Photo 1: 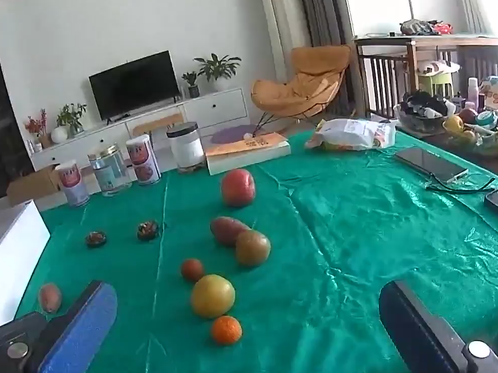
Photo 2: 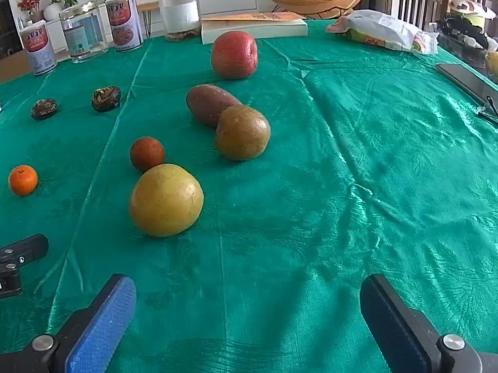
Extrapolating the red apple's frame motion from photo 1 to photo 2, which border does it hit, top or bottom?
top
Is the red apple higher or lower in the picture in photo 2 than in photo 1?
higher
